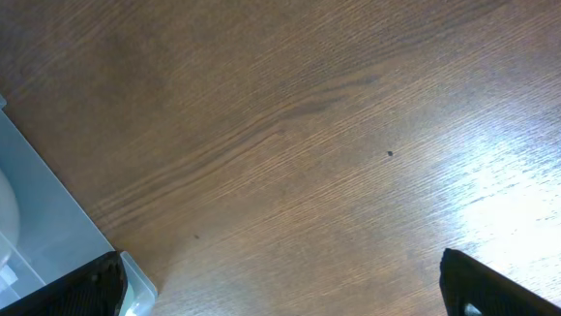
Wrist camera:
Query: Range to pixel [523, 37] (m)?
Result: Roughly 0.269 meters
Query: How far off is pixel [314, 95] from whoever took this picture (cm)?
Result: Roughly 29.8 centimeters
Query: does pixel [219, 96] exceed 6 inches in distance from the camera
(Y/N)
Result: Y
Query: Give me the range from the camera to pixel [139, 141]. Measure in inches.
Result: Roughly 12.9 inches
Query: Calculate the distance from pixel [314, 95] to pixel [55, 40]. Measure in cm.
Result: Roughly 26.8 centimeters
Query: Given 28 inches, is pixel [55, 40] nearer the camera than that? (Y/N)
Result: Y
